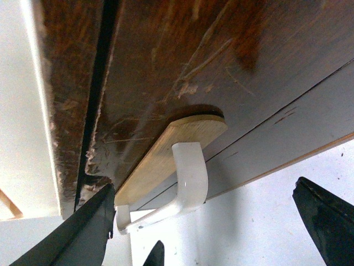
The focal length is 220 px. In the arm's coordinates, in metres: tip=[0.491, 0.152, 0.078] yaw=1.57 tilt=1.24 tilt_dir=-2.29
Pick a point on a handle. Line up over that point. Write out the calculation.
Handle: at (190, 177)
Going straight down, the gripper lands at: (194, 184)
Offset right in the picture: about 0.006 m
Offset up in the picture: about 0.004 m
Picture right, in the arm's axes = (cos(yaw), sin(yaw)) = (cos(1.57), sin(1.57)) = (0.001, 1.000)
Picture up, in the arm's axes = (-sin(yaw), cos(yaw)) = (-1.000, 0.001)
Move = offset right * picture right + offset up * picture up = 0.006 * (0.001, 1.000) + 0.004 * (-1.000, 0.001) = (-0.004, 0.006) m
Target = tip + move = (0.491, 0.152) + (-0.004, 0.006) = (0.487, 0.158) m
Length of the move = sqrt((-0.004)^2 + 0.006^2) = 0.007 m
Lined up before moving (within 0.02 m)? 0.007 < 0.02, so yes
